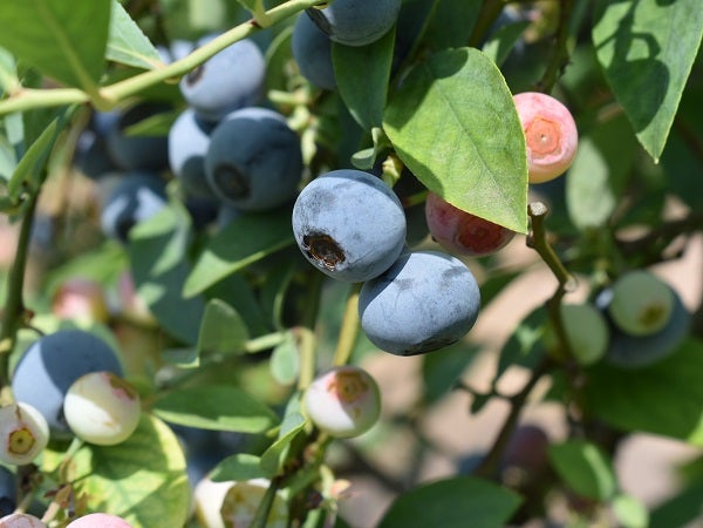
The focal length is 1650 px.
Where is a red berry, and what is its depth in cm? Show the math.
Pixel: (463, 229)
Endpoints: (425, 212), (503, 246)
Size in pixels = √((503 − 425)² + (246 − 212)²) = 85 px
Physical size ≈ 1.2 cm
Depth = focal length × physical size / size in pixels = 1650 × 1.2 / 85 = 23.3 cm
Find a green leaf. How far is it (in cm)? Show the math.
Pixel: (463, 135)
Endpoints: (423, 62), (519, 231)
Size in pixels = √((519 − 423)² + (231 − 62)²) = 194 px
Physical size ≈ 2.6 cm
Depth = focal length × physical size / size in pixels = 1650 × 2.6 / 194 = 22.1 cm
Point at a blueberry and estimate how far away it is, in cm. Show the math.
Pixel: (420, 304)
Endpoints: (361, 325), (476, 283)
Size in pixels = √((476 − 361)² + (325 − 283)²) = 122 px
Physical size ≈ 1.6 cm
Depth = focal length × physical size / size in pixels = 1650 × 1.6 / 122 = 21.6 cm
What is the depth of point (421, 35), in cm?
24.1
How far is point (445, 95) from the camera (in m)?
0.230
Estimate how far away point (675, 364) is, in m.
0.326
